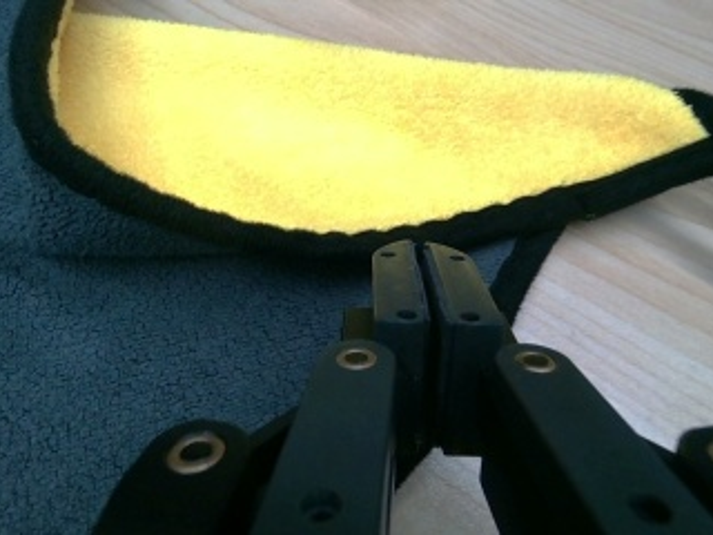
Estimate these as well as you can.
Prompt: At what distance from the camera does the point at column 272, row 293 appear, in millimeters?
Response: 110 millimeters

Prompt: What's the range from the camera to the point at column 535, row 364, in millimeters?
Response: 70 millimeters

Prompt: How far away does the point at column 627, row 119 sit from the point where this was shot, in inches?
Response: 5.9 inches

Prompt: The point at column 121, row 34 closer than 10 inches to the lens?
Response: yes

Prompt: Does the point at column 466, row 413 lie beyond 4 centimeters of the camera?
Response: yes

